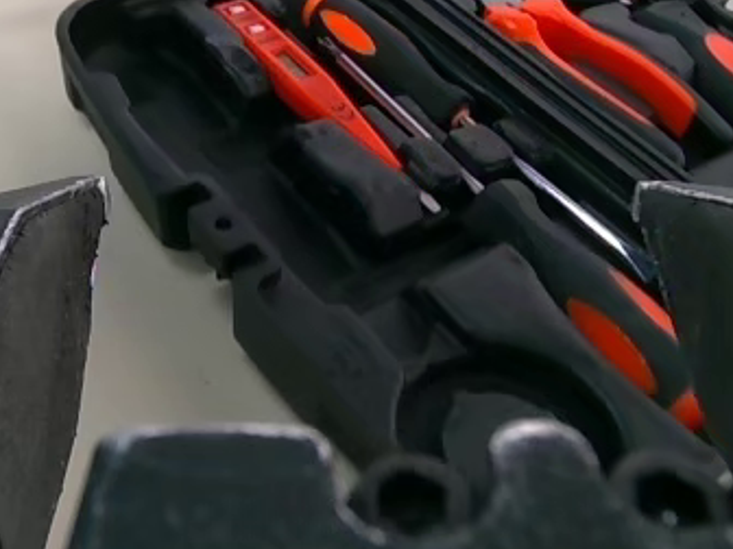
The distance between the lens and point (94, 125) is 10.8 inches.
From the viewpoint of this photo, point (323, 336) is 8.6 inches away.
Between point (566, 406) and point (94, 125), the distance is 6.6 inches.
